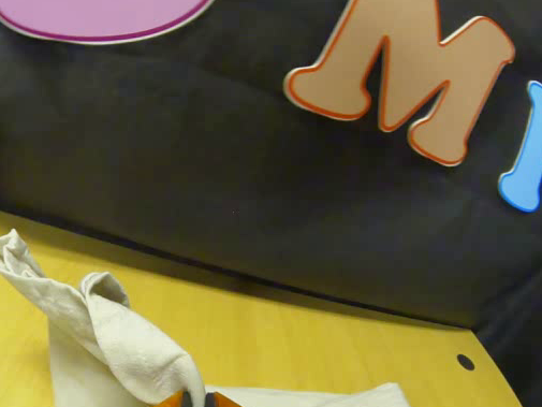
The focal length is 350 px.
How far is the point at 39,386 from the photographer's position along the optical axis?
234mm

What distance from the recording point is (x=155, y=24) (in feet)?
0.928

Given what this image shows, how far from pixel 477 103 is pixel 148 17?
0.395 meters

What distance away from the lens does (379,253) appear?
0.506 m

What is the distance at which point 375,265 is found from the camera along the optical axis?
52.0cm

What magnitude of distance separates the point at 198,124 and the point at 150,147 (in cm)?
6.3

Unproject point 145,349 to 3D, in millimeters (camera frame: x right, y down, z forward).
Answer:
(-54, 73, 130)

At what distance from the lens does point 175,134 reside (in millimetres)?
362

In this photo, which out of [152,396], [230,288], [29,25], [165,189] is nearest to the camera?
[152,396]

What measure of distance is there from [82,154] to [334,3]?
34.3cm

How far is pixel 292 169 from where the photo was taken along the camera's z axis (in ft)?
1.330

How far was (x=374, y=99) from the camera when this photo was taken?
0.362 m

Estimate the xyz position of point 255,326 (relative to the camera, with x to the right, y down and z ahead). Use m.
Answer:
(-0.018, 0.205, 0.475)

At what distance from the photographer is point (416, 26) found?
1.013ft

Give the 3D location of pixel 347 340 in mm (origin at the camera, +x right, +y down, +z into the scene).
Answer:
(134, 249, 515)

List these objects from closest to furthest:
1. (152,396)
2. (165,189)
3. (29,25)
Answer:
(152,396), (29,25), (165,189)

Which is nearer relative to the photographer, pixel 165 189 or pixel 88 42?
pixel 88 42

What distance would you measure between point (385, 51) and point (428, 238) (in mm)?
324

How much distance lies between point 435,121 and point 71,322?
43.5 centimetres

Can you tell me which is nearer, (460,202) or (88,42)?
(88,42)

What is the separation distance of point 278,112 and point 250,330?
33.6cm

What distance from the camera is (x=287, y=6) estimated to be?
29.2 centimetres

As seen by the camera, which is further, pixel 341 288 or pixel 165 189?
pixel 341 288
